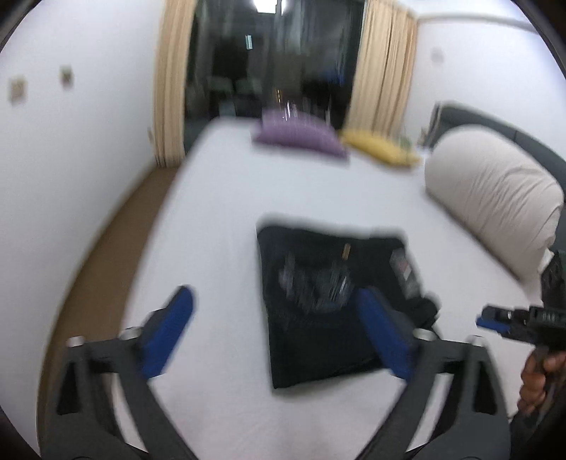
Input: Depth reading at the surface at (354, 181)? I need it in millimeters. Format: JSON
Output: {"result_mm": 771}
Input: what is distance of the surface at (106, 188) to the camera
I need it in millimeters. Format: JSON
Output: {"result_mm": 1103}
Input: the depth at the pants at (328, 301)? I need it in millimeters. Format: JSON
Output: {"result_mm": 285}
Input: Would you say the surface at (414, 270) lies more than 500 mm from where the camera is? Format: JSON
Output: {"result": false}
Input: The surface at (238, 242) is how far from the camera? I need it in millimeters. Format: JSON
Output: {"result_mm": 403}
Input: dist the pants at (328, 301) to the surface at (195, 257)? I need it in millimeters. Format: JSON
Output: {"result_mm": 226}
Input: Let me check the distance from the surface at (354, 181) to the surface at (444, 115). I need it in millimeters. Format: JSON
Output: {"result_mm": 2253}
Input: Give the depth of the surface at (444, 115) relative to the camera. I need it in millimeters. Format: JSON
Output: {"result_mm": 1751}
